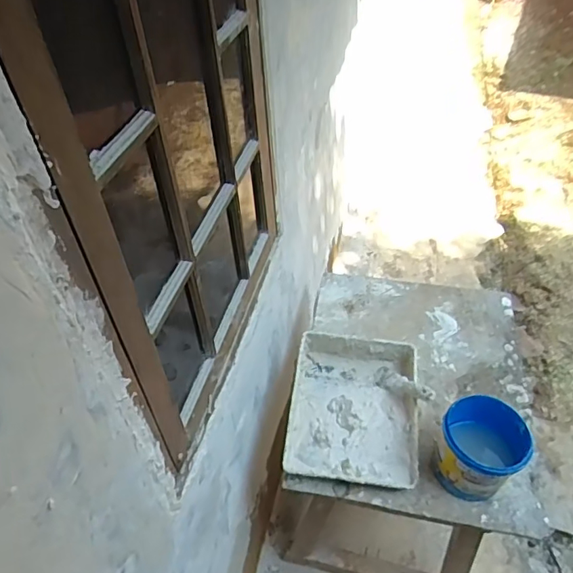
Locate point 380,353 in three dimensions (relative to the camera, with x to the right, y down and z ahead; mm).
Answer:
(236, 168, 1290)

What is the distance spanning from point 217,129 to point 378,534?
48.12 inches

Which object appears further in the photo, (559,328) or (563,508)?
(559,328)

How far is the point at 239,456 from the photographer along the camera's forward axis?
3.689 ft

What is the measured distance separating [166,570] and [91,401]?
417 millimetres

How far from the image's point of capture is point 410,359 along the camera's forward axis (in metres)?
1.255

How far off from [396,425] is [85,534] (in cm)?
75.9

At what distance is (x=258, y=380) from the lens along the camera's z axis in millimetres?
1195

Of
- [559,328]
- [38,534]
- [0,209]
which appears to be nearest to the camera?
[0,209]

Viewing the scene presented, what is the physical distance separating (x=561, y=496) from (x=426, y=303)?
86.1 cm

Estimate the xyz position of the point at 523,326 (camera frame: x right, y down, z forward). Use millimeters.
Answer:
(1080, 180, 2330)

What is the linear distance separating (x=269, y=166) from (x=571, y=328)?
1.846m

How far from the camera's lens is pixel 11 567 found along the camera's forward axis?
0.442 m

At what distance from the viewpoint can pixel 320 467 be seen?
1082mm

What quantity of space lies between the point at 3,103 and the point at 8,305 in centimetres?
15.2

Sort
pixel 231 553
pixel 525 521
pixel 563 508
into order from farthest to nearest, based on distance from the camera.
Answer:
pixel 563 508 > pixel 231 553 > pixel 525 521

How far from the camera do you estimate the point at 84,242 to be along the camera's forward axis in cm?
49.3

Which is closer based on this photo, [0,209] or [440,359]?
[0,209]

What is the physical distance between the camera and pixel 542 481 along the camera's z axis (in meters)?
1.733

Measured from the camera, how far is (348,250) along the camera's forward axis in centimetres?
245.4

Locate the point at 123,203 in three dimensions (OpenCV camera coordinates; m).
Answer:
(-0.360, -0.183, 1.130)

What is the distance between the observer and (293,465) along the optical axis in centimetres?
106.9

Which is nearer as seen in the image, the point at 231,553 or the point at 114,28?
the point at 114,28
